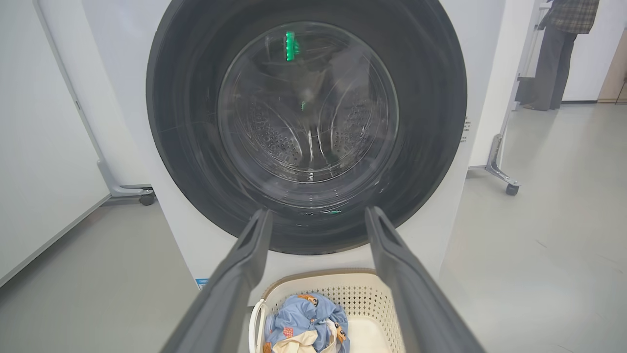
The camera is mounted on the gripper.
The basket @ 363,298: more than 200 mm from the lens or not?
Yes

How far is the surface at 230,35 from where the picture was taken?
It's 329 mm away.

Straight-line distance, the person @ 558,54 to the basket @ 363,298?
That's roughly 2918 mm.

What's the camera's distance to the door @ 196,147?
Depth: 398 mm.

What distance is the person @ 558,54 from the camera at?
Depth: 1987 mm.

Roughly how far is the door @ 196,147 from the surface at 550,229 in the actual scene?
1154 mm or so.

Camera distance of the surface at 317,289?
Close to 556 mm.

